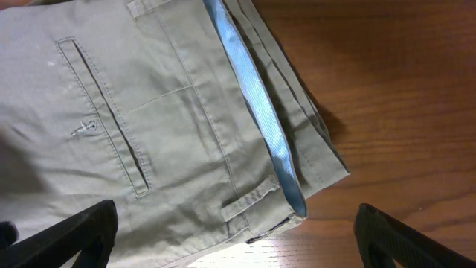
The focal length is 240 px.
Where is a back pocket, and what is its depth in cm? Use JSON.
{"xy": [76, 56], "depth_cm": 21.5}
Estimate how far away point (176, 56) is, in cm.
20.6
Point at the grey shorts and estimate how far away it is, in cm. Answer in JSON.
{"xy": [161, 120], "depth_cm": 21.6}
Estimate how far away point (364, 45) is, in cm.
19.7
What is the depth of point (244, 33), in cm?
20.3
